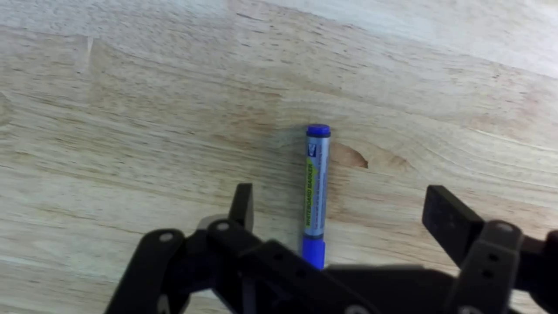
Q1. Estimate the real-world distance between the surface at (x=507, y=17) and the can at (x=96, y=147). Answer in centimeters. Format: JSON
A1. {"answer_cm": null}

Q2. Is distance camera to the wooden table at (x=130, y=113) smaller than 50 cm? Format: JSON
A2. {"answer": true}

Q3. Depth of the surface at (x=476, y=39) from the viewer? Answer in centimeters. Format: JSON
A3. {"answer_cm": 23.7}

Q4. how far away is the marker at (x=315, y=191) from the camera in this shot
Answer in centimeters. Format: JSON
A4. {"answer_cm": 24.9}

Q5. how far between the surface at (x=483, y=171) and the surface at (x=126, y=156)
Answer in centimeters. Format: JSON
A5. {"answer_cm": 29.3}

